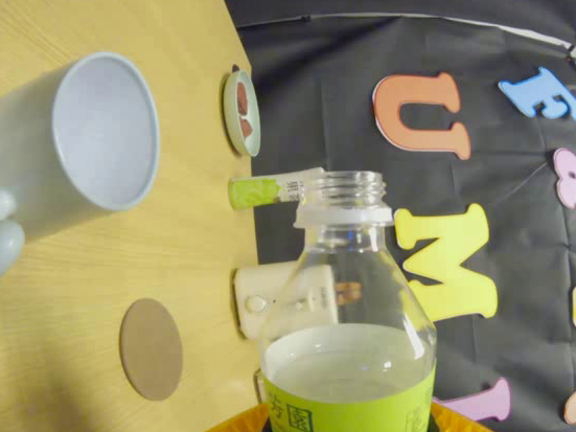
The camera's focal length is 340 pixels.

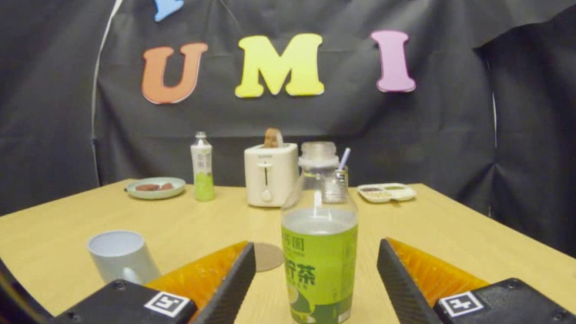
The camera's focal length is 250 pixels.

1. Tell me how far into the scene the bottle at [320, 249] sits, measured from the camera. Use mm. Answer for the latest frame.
Roughly 161 mm
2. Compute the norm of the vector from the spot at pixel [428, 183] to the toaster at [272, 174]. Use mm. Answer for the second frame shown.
Roughly 596 mm
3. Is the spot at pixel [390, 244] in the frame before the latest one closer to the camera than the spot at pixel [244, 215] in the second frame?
Nope
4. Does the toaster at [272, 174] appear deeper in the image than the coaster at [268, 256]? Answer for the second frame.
Yep
